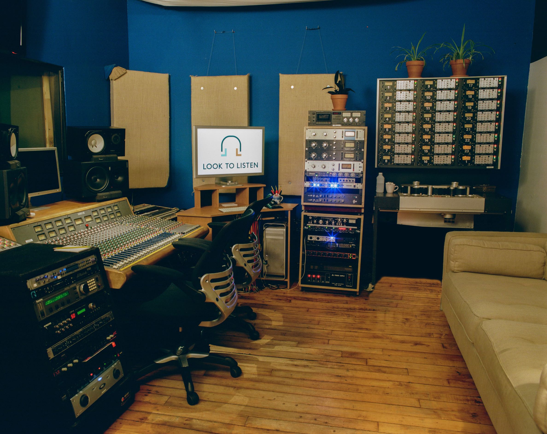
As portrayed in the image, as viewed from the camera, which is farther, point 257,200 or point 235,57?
point 235,57

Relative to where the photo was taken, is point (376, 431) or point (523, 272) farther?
point (523, 272)

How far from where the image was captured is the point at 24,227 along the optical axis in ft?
6.63

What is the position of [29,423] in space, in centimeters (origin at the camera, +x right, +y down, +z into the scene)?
(-98, 83, 162)

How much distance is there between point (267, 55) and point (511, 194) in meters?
2.69

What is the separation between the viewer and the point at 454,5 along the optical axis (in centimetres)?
361

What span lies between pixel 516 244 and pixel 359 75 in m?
2.11

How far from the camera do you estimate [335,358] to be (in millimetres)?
2488

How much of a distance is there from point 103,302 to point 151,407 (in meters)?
0.62

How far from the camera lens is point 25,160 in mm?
2311

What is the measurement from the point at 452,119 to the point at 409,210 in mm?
885

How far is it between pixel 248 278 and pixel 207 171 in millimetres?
1246

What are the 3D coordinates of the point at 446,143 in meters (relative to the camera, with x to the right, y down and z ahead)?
(1.51, -0.64, 3.51)

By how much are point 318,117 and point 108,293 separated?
7.56 ft

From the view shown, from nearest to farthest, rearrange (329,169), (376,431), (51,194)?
(376,431) < (51,194) < (329,169)

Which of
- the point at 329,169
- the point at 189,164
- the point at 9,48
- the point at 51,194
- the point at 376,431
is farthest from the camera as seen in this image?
the point at 189,164

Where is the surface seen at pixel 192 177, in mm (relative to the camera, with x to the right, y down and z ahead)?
(-849, -409, 4191)

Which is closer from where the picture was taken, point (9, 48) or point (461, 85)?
point (9, 48)

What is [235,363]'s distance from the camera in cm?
229

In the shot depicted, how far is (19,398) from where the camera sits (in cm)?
160

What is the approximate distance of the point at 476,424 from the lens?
1.91m

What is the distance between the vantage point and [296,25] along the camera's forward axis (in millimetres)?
3877

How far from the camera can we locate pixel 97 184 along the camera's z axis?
2670 millimetres
